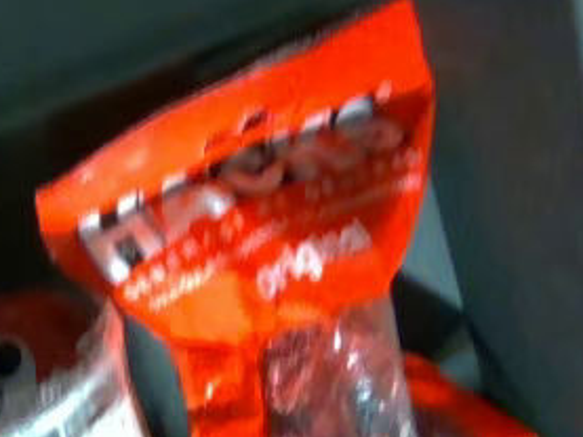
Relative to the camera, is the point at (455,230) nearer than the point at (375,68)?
nope
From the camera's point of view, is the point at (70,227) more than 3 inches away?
yep
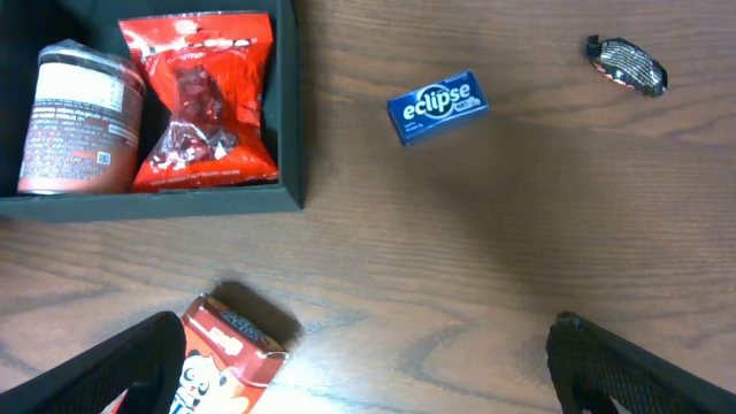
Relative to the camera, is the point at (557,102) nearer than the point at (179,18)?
nope
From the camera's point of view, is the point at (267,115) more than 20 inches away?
nope
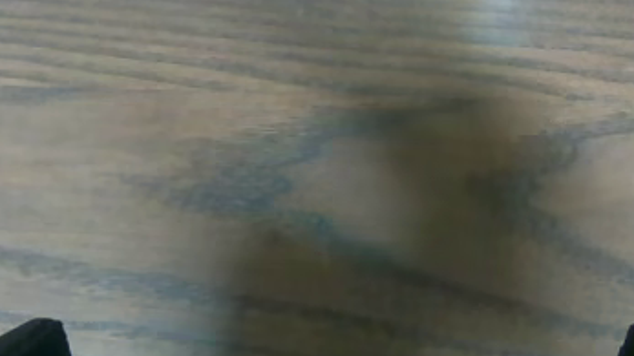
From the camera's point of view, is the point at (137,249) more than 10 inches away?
nope
